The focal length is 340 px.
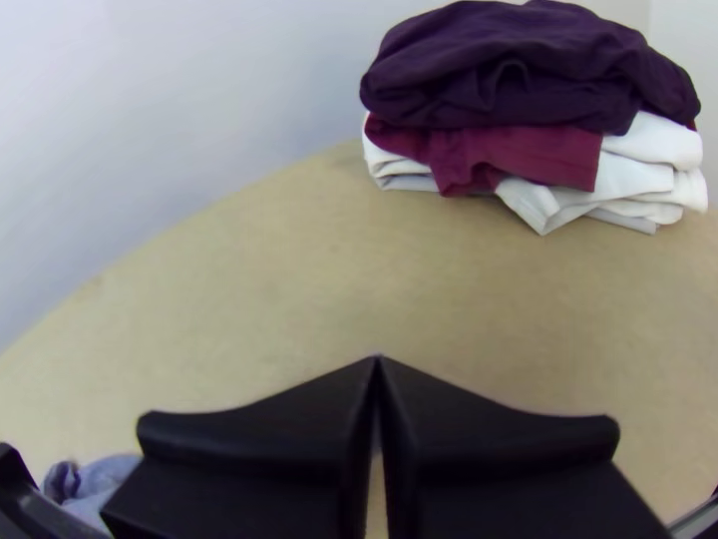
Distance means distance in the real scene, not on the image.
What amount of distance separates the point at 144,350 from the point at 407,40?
299 mm

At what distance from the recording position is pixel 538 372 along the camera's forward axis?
17.0 centimetres

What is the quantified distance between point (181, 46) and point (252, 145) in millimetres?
162

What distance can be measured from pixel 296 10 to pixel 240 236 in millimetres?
284

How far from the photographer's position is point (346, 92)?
429 millimetres

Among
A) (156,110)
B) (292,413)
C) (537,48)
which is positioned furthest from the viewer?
(156,110)

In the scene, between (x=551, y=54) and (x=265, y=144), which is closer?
(x=551, y=54)

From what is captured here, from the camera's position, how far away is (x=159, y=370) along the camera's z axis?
20.7cm

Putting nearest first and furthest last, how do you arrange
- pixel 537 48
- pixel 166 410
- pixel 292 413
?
pixel 292 413
pixel 537 48
pixel 166 410

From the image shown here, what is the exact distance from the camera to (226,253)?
0.909ft

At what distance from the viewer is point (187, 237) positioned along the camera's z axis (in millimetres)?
304

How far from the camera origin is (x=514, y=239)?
240 mm

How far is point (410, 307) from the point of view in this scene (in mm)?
214

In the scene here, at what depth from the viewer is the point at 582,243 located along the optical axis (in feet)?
0.746

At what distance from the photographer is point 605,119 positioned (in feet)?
0.590

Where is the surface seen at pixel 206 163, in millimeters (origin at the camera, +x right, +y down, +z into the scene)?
(-189, -131, 382)

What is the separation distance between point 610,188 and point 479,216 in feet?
0.368

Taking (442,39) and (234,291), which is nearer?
(442,39)

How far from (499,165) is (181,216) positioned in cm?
37.4

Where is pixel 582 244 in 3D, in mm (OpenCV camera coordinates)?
(174, -21, 227)

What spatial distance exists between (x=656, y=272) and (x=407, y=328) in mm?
207

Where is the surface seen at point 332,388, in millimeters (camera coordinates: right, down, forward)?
(-6, 26, 72)
